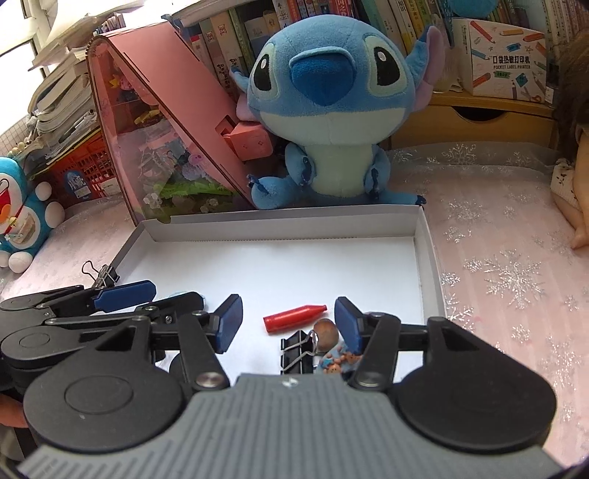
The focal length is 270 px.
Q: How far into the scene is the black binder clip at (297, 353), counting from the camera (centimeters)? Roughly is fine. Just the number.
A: 16
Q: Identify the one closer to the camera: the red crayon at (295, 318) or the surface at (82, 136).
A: red crayon at (295, 318)
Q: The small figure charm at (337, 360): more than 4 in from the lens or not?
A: yes
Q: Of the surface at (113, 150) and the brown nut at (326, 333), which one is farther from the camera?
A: surface at (113, 150)
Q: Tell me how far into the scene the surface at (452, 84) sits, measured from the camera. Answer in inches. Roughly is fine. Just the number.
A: 10
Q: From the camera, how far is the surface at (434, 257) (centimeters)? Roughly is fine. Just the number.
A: 16
